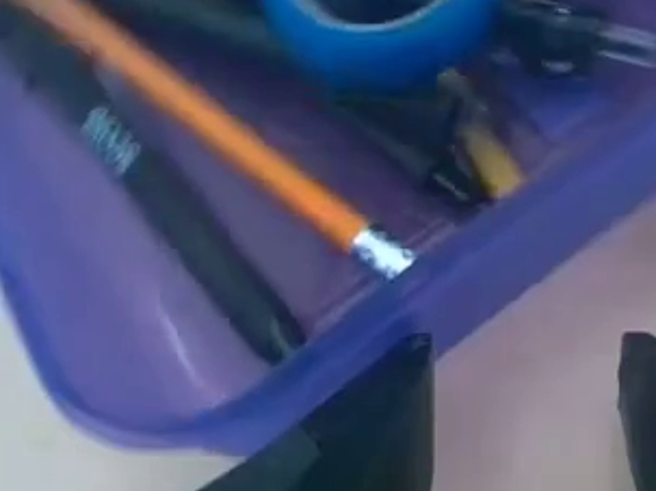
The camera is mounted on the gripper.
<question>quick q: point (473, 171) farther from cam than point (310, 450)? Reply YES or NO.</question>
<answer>YES</answer>
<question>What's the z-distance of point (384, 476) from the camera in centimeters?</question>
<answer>~6.6 cm</answer>
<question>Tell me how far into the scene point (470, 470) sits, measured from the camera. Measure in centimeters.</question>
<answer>~11.9 cm</answer>
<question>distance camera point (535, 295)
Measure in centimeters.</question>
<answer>~12.9 cm</answer>
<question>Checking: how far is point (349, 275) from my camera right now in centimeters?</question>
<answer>~12.7 cm</answer>
